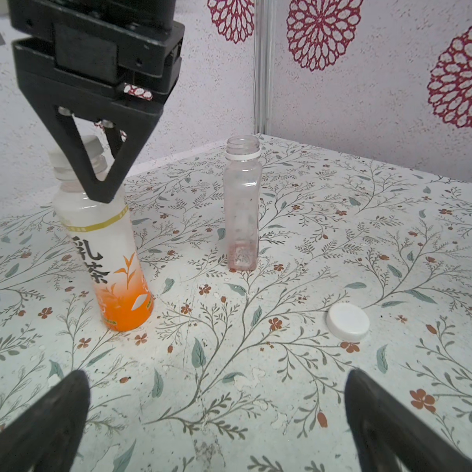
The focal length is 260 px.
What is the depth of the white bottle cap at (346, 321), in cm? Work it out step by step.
True size ~ 4.1 cm
Edge pixels: (336, 337), (357, 306)
Size in pixels = sqrt((357 - 336)**2 + (337 - 306)**2) = 37 px
Depth = focal length * true size / size in pixels = 260 * 4.1 / 37 = 28.8 cm
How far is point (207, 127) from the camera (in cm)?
79.6
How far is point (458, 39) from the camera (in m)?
0.480
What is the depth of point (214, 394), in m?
0.235
